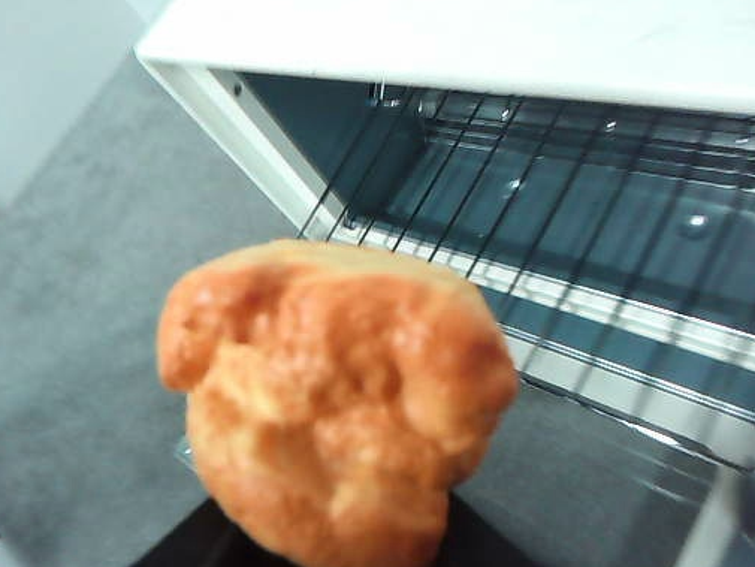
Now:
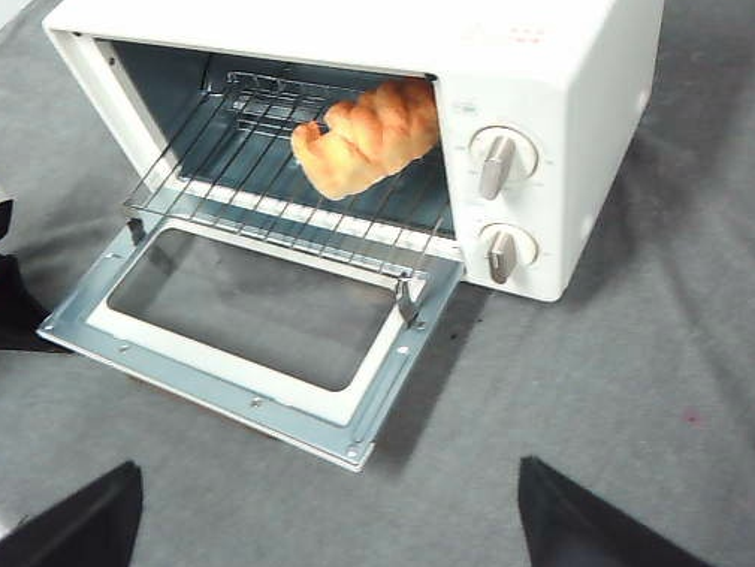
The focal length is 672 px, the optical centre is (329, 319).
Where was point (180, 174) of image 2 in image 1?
[350, 220]
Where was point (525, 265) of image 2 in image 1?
out of view
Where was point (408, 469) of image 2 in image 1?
out of view
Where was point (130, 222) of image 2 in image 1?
hidden
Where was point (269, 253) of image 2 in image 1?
hidden
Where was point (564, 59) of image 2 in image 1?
out of view
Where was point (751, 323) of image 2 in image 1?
out of view
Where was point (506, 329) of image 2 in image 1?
out of view
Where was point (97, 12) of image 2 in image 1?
[201, 29]
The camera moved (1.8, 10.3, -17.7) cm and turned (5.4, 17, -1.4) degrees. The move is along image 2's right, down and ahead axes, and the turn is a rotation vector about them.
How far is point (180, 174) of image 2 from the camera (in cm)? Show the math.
Match in image 1: (350, 220)
Lens distortion: small
With the camera's turn undone = (350, 220) rotated by (-5.4, -17, 1.4) degrees = (149, 280)
Shift in y = 280 − 174 = 106 px
Pixels from centre = 280 − 319 = -39 px
Depth = (focal length × move down − pixels from centre × move ahead) / shift = (672 × 10.3 − (-39) × (-17.7)) / 106 = (6921.6 − 690.3) / 106 = 6231.3 / 106 = 58.8 cm
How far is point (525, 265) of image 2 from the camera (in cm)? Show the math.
Match in image 1: out of view, so can't triangulate
Depth by eye ≈ 42.2 cm
